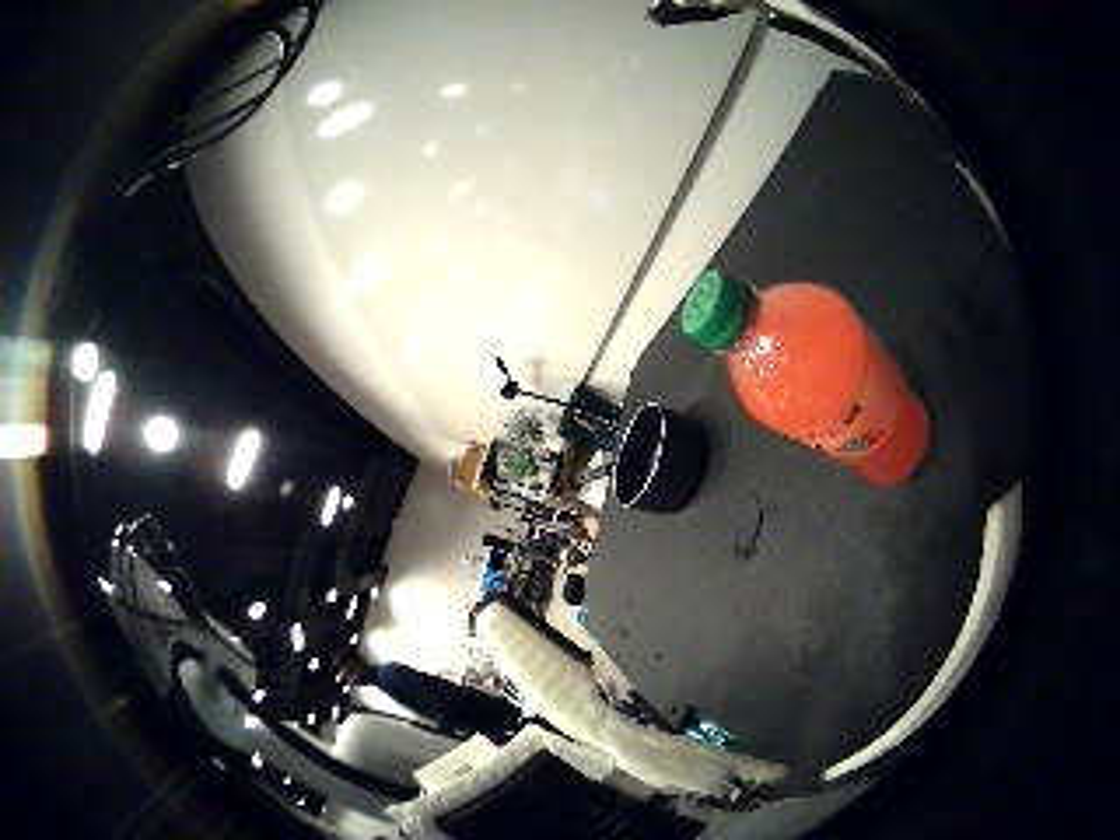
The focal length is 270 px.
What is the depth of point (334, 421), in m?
3.760
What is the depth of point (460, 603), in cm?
549.7
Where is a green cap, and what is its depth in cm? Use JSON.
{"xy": [715, 309], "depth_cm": 8.7}
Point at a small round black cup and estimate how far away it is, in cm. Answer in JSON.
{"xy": [659, 460], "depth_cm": 39.0}
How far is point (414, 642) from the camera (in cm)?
494.9
